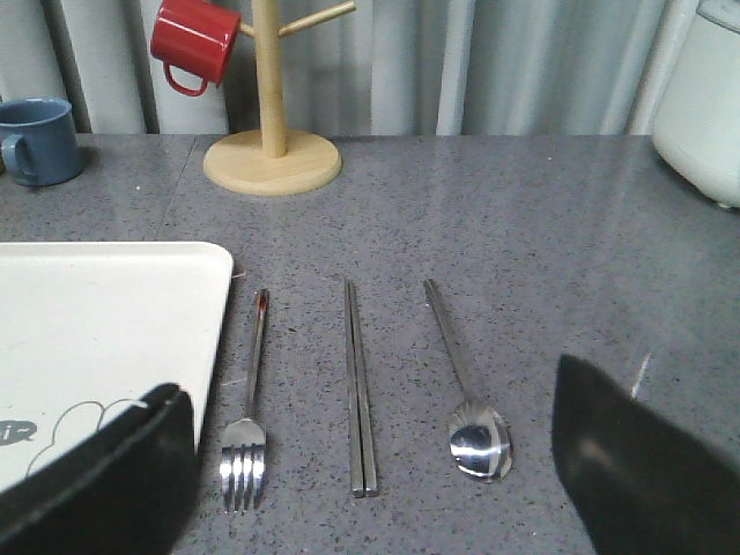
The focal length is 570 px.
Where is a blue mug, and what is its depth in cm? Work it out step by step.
Pixel: (37, 126)
Edge pixels: (36, 99), (44, 184)
Size in pixels = √((44 - 36)² + (184 - 99)²) = 85 px
Actual size ≈ 8.8 cm
Depth = focal length × actual size / size in pixels = 570 × 8.8 / 85 = 59.0 cm
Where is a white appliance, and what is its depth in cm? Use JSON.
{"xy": [697, 118], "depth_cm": 57.4}
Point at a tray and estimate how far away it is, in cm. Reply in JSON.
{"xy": [106, 320], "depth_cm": 41.3}
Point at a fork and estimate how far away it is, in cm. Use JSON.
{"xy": [243, 439], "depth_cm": 33.5}
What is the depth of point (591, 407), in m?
0.097
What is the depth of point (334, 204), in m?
0.569
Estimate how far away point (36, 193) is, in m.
0.559
